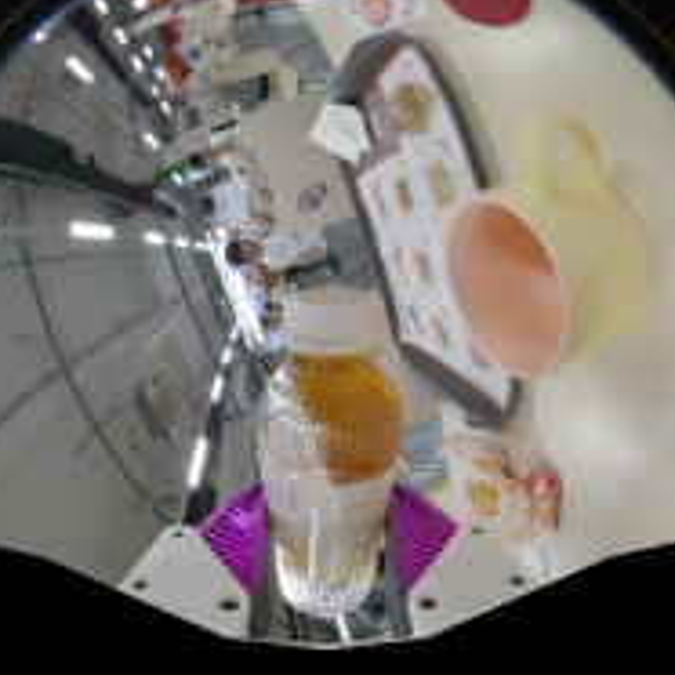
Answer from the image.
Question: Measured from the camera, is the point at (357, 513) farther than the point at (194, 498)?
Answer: no

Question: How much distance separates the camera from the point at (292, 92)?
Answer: 1.46 m

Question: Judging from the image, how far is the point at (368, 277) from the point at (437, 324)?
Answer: 3.02 m

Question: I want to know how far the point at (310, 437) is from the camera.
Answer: 0.09 m

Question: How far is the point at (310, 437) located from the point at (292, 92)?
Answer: 2.07 m

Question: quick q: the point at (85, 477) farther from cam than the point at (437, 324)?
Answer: yes

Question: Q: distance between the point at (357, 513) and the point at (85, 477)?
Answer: 3.97 m

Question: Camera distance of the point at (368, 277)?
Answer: 3.33 m

